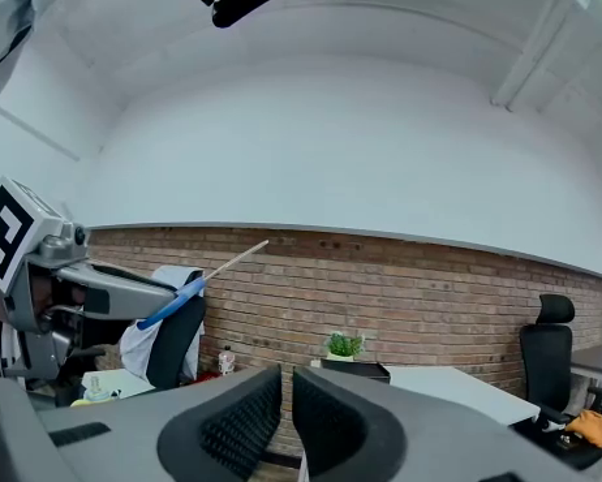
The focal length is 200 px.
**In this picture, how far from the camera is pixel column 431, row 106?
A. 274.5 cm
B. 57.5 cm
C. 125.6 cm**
C.

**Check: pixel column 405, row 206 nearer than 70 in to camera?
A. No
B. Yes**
B.

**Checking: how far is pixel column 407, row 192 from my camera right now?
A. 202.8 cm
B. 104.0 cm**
B.

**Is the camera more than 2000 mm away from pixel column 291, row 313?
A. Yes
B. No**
B.

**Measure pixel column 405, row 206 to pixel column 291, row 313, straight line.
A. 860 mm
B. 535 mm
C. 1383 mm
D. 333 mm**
A.

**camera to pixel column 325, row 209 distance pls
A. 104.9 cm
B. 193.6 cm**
A.

